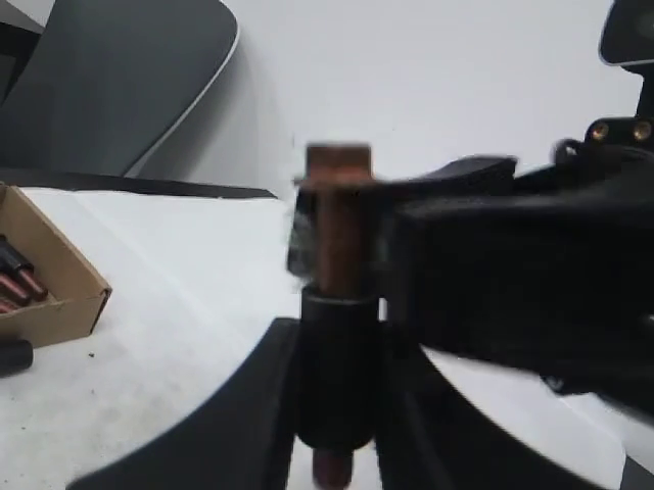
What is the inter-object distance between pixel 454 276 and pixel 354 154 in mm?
37

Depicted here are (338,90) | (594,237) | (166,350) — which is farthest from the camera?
(338,90)

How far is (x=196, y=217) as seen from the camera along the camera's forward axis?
638 millimetres

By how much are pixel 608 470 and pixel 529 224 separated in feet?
1.857

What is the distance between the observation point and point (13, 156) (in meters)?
1.009

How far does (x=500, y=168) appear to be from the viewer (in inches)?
5.79

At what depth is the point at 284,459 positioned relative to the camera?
103mm

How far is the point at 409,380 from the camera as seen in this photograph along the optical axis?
0.089 metres

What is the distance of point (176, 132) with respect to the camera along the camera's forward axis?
101.0cm

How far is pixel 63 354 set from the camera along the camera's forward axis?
33.8cm

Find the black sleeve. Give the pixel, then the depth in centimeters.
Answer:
(336,356), 10.2 centimeters

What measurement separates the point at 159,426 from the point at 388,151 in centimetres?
54.9

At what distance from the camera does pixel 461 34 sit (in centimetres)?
70.2

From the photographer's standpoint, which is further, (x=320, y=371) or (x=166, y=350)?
(x=166, y=350)

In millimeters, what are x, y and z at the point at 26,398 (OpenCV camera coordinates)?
(-174, 102, 294)

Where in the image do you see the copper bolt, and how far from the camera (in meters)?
(338,221), 0.101 meters

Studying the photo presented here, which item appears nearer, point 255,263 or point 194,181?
point 255,263

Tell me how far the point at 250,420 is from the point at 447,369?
52.2cm

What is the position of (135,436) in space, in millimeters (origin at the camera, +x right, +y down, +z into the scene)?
(-115, 128, 305)
